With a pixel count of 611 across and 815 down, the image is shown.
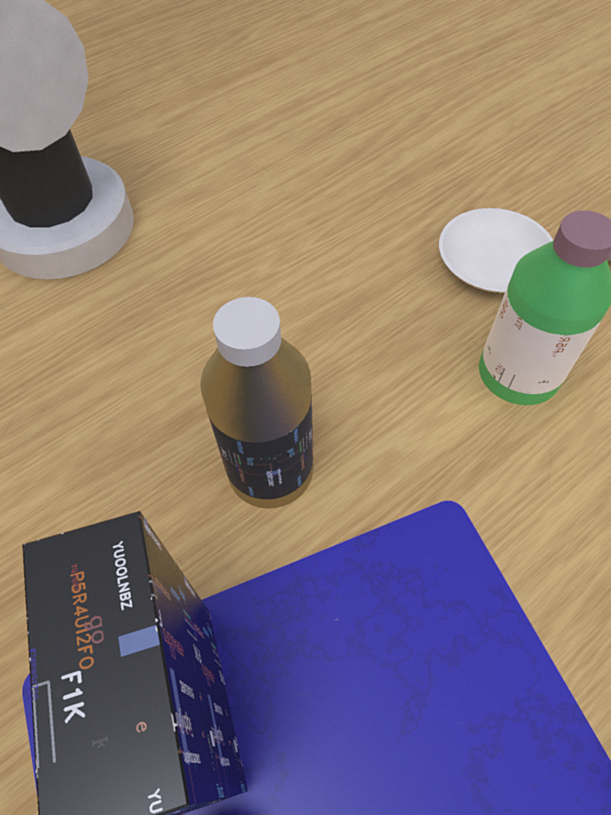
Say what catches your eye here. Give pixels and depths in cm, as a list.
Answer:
- box (123, 678): 18.8 cm

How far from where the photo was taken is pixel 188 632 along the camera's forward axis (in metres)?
0.254

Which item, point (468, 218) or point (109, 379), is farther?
point (468, 218)

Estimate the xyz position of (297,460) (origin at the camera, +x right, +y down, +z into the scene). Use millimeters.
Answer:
(-4, 30, 346)

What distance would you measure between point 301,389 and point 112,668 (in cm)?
15.5

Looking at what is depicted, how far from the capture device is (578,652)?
0.338 meters

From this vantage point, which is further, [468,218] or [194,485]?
[468,218]

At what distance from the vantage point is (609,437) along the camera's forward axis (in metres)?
0.408

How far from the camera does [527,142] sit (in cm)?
57.2

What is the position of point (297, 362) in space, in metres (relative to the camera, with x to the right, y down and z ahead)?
(-0.004, -0.022, 0.301)

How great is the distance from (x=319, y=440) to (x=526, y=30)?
0.566 meters

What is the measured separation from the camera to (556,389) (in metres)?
0.416

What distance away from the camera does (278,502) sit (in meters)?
0.380

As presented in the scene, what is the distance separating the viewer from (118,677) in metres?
0.188

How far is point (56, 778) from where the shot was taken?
0.572 ft

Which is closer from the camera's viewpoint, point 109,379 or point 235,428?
point 235,428

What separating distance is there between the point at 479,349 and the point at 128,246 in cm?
30.1

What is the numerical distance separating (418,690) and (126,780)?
198 mm
